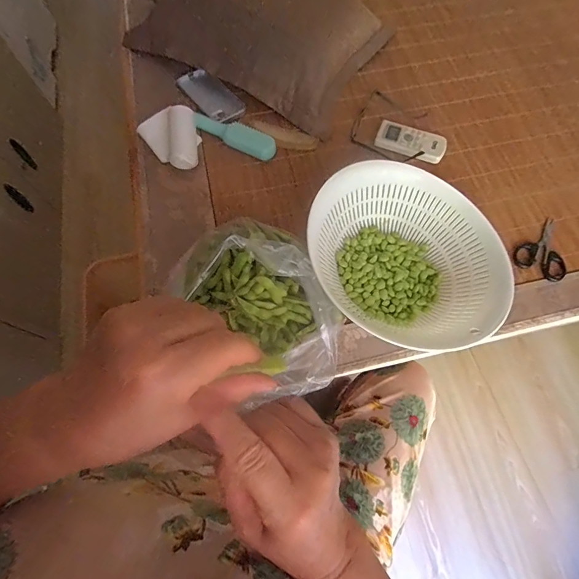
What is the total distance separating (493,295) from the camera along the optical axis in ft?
1.483

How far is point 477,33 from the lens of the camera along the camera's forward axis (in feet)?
2.697

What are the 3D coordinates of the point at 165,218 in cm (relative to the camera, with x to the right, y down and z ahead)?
(-20.7, -11.9, 59.0)

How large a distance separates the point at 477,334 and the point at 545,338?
0.718 m

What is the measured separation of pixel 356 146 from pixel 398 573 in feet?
3.031

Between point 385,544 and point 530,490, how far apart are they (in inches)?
24.53

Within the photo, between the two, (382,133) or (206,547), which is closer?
(206,547)

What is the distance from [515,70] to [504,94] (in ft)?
0.320

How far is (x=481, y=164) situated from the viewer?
25.27 inches

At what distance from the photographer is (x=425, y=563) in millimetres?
816

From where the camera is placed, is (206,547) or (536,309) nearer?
(206,547)

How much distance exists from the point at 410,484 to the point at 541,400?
2.141 ft

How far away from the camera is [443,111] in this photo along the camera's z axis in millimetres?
704

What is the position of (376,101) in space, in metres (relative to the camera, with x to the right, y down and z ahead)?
(0.173, -0.374, 0.701)

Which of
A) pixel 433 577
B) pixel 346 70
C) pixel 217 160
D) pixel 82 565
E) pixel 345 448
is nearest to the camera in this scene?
pixel 82 565

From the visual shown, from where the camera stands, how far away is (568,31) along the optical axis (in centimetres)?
80.4

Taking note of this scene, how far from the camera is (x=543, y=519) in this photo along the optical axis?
0.824m

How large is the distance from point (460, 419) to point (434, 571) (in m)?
0.346

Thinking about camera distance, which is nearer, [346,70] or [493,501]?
[346,70]

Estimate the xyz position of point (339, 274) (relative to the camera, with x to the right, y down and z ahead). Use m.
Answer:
(0.074, -0.022, 0.523)

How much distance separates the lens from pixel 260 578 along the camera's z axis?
0.229 meters

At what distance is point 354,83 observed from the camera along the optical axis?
71.5 centimetres

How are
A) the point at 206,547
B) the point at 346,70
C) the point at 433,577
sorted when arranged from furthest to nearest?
the point at 433,577 → the point at 346,70 → the point at 206,547
